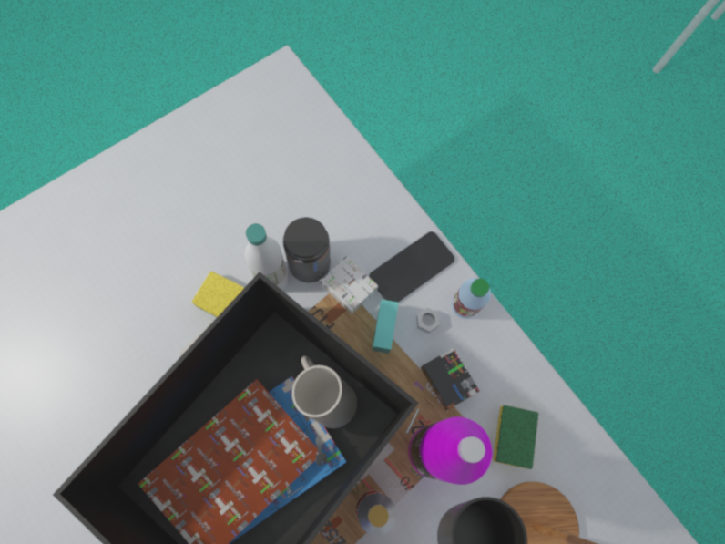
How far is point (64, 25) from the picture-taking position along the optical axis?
2239 mm

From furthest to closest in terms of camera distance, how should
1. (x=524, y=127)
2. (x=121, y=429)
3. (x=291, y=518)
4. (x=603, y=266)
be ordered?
(x=524, y=127) > (x=603, y=266) > (x=291, y=518) > (x=121, y=429)

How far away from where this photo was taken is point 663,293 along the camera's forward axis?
2.017 metres

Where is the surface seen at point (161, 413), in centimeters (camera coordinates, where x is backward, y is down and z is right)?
(-91.4, 21.8, -31.1)

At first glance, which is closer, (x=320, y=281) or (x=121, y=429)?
(x=121, y=429)

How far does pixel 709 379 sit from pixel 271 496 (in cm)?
162.1

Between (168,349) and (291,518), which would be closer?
(291,518)

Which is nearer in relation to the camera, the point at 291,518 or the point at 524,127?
the point at 291,518

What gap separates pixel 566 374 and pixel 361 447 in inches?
44.22

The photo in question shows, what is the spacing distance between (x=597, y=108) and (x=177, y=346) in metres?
1.845

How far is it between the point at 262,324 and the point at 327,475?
0.285m

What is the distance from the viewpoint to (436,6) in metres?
2.336

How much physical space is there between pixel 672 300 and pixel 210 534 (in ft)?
5.650

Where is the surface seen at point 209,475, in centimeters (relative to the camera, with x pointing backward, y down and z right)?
(-92.7, 31.9, -23.9)

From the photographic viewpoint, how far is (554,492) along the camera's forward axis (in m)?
0.997

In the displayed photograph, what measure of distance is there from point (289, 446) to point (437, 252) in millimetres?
445

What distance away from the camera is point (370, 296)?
109.8 centimetres

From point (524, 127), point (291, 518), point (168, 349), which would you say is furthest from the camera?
point (524, 127)

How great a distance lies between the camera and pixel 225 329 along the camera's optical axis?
0.902 meters

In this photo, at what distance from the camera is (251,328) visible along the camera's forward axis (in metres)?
1.026

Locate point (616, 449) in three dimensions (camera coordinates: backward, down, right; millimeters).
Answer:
(-1036, 311, 444)

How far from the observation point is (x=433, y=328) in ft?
3.499

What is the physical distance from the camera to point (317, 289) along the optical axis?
1100mm
